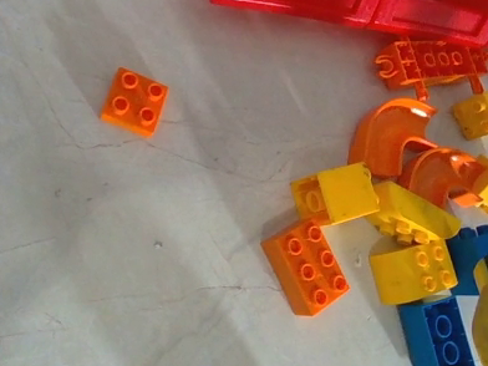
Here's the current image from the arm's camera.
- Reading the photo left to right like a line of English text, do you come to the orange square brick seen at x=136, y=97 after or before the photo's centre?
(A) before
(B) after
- A
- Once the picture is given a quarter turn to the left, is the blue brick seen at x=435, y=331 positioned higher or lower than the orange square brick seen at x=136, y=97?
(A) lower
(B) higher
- B
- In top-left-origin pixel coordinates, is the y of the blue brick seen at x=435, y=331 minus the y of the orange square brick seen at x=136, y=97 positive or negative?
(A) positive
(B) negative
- A
